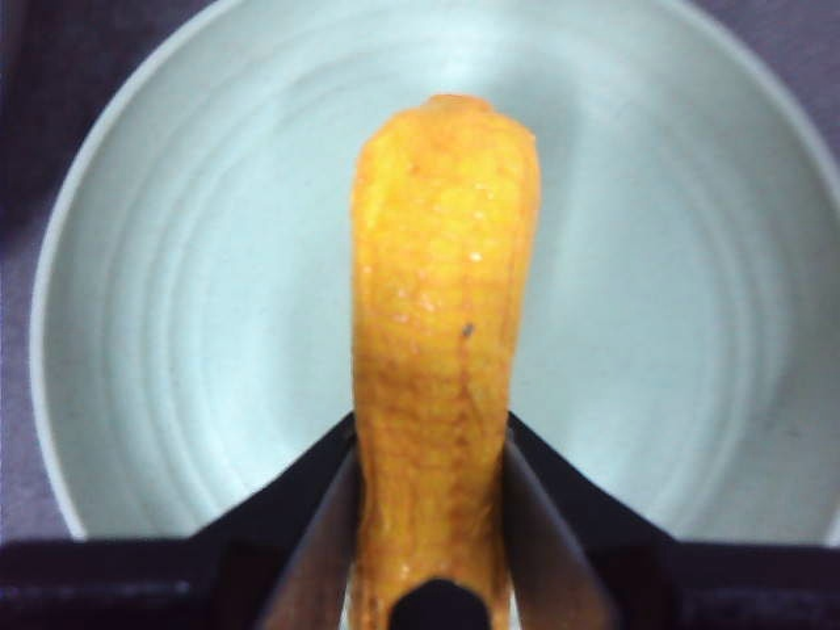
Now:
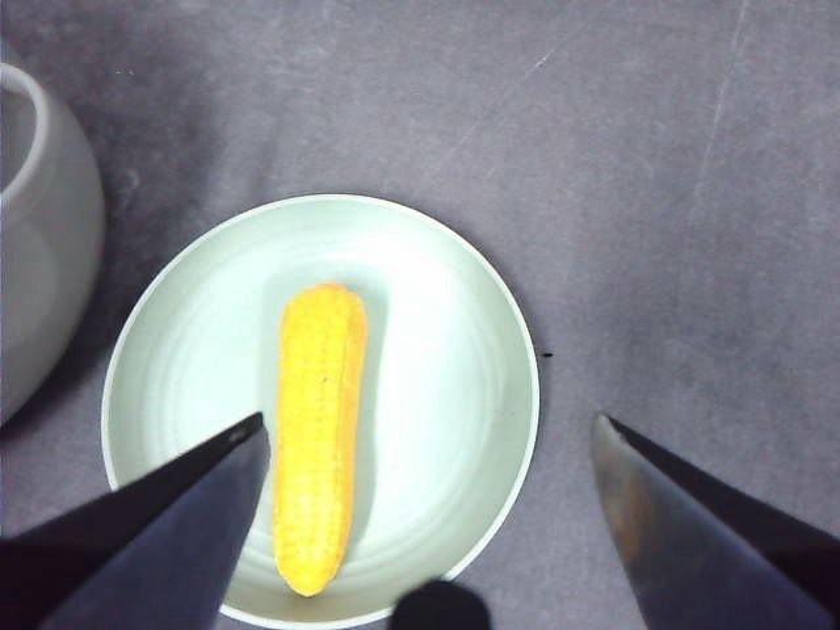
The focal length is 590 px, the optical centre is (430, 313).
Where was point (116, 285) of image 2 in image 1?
[65, 70]
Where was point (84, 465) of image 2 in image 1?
[12, 400]
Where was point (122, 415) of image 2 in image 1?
[70, 340]
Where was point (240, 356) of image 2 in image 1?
[294, 246]
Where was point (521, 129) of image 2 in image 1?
out of view
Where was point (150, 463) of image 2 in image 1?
[124, 428]
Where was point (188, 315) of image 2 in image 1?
[199, 153]
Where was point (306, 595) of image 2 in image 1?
out of view
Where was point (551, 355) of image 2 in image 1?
out of view
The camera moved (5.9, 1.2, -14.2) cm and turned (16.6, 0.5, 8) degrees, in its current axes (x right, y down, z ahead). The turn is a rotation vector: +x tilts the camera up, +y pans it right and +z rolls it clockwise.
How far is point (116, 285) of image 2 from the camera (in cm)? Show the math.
In image 1: (65, 70)
Lens distortion: small
Corrected for the turn = (65, 70) rotated by (-16.6, -0.5, -8) degrees = (63, 301)
Disparity in x = 63 - 116 = -53 px
Pixels from centre = 63 - 430 = -367 px
Depth = (focal length * move right - pixels from centre * move ahead) / disparity = (590 * 5.9 - (-367) * (-14.2)) / (-53) = (3481 - 5211.4) / (-53) = -1730.4 / (-53) = 32.6 cm
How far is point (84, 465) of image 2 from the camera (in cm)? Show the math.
In image 1: (12, 400)
Lens distortion: small
Corrected for the turn = (12, 400) rotated by (-16.6, -0.5, -8) degrees = (-11, 656)
Disparity in y = 656 - 465 = 191 px
Pixels from centre = 656 - 313 = 343 px
Depth = (focal length * move down - pixels from centre * move ahead) / disparity = (590 * 1.2 - 343 * (-14.2)) / 191 = (708 - (-4870.6)) / 191 = 5578.6 / 191 = 29.2 cm
